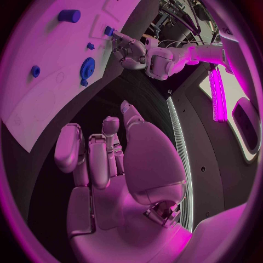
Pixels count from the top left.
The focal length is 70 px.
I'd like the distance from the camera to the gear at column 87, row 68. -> 0.17 meters.
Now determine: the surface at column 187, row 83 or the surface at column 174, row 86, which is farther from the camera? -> The surface at column 174, row 86.
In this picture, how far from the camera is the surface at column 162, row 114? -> 1.87 meters.
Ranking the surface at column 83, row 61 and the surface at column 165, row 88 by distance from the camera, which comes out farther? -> The surface at column 165, row 88.
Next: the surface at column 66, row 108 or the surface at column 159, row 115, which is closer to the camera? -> The surface at column 66, row 108.
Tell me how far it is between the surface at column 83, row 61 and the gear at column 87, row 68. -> 0.02 meters.
